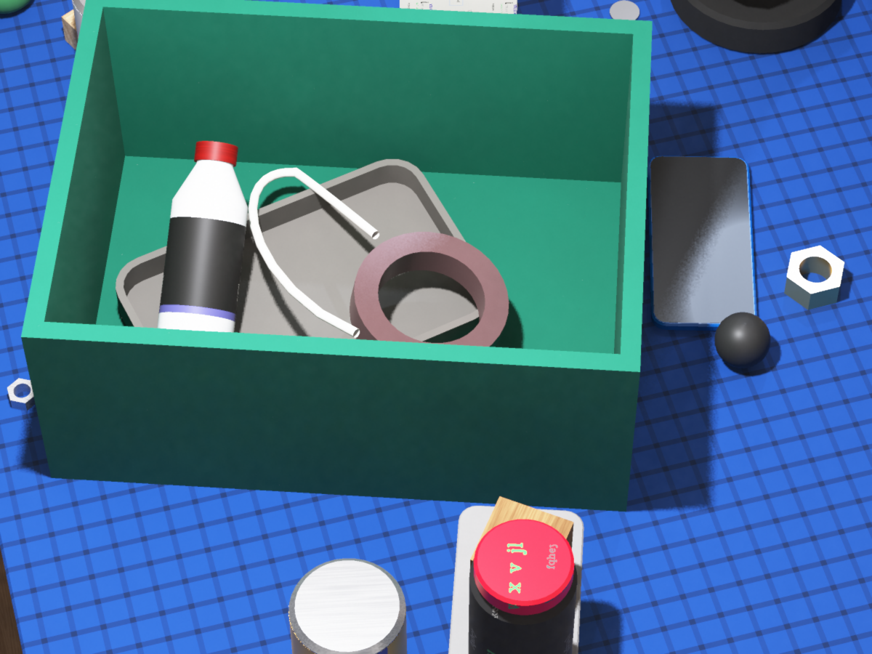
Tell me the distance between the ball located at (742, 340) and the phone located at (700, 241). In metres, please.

0.11

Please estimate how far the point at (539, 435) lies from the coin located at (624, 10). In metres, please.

0.47

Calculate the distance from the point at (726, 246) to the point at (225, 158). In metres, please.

0.38

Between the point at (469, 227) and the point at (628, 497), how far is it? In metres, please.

0.26

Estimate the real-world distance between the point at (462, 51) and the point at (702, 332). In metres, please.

0.27

